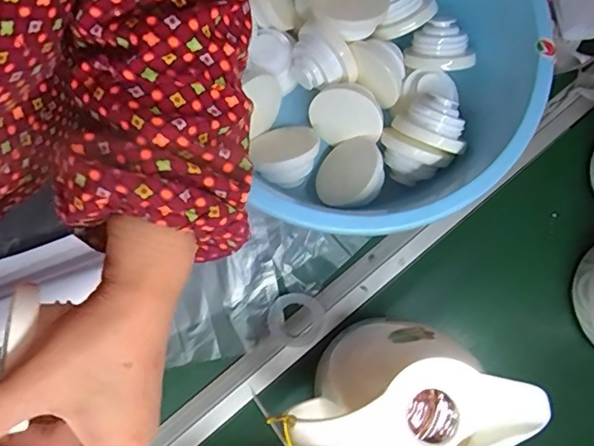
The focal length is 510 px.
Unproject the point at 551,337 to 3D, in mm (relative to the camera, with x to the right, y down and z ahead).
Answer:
(315, 142, 614)

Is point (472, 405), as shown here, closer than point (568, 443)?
Yes

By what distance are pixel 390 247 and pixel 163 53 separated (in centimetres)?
35.0

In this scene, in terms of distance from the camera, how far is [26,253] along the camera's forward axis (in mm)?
539

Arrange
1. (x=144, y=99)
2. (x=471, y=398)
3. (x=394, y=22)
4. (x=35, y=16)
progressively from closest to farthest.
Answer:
(x=35, y=16), (x=144, y=99), (x=471, y=398), (x=394, y=22)

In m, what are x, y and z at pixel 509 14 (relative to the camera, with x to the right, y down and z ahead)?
(0.207, -0.204, 0.485)

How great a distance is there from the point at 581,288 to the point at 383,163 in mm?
263

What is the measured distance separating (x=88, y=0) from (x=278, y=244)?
0.324 metres

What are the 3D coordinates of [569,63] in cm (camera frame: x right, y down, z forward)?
(30.9, -18.1, 56.2)

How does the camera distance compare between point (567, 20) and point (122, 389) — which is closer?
point (122, 389)

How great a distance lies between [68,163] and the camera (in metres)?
0.277

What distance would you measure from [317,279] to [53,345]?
343 millimetres

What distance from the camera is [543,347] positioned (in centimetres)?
62.1

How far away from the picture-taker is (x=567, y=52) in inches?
22.20

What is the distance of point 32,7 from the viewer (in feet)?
0.829

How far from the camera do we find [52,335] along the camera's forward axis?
0.260 meters

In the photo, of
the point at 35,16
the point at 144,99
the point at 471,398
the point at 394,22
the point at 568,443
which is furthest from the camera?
the point at 568,443

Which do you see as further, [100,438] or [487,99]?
[487,99]

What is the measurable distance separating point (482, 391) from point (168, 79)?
11.91 inches

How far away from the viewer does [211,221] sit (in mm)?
301

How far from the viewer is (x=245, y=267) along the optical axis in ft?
1.806

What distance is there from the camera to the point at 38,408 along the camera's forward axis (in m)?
0.252

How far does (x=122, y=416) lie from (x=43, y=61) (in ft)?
0.651
